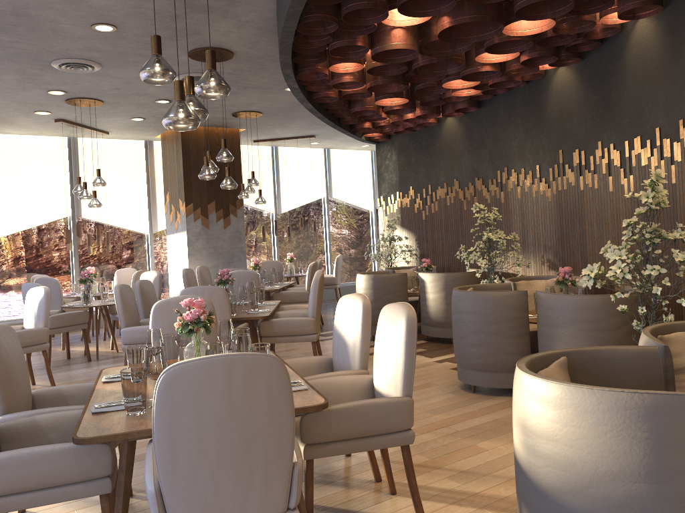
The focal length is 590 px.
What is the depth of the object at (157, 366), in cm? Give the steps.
Edge pixels: (147, 345), (149, 384)
Physical size ~ 16.2 cm
Size in pixels = sqrt((149 - 147)**2 + (384 - 345)**2) = 39 px
Distance from the camera = focal length * physical size / size in pixels = 590 * 16.2 / 39 = 245.1 cm
